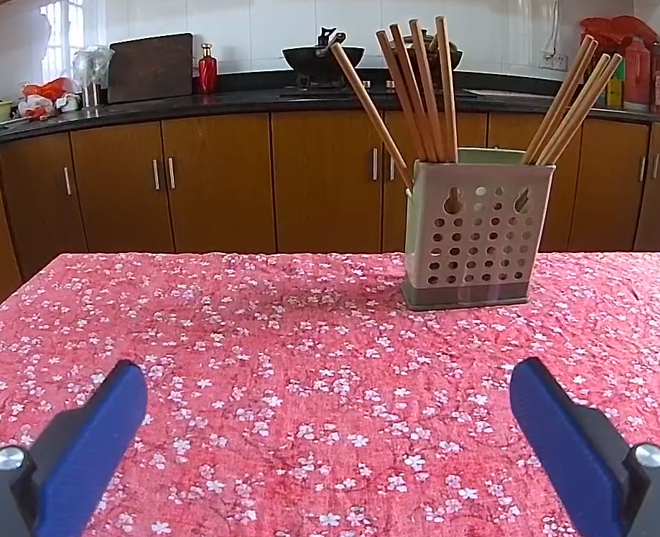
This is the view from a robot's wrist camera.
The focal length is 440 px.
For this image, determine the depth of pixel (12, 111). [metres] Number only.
1.72

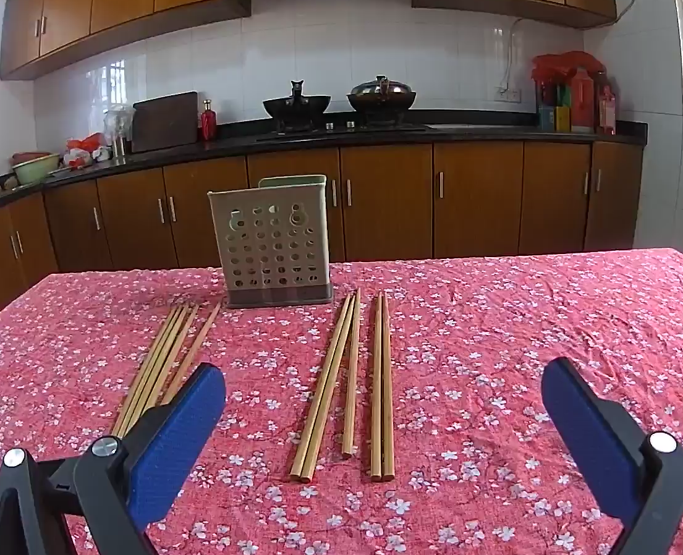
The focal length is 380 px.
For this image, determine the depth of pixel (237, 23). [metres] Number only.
1.67

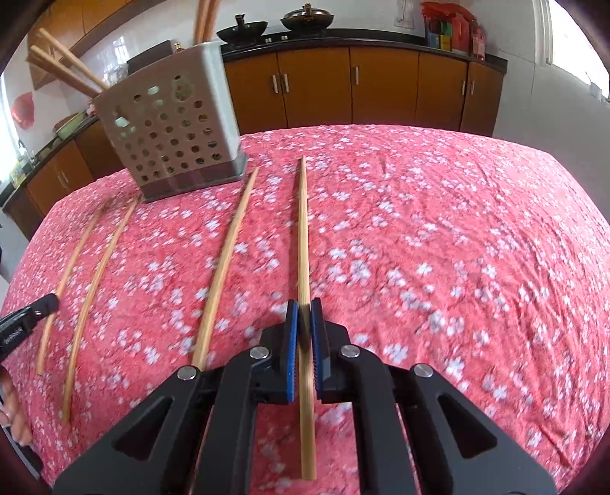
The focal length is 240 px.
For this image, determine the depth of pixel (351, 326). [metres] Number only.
0.12

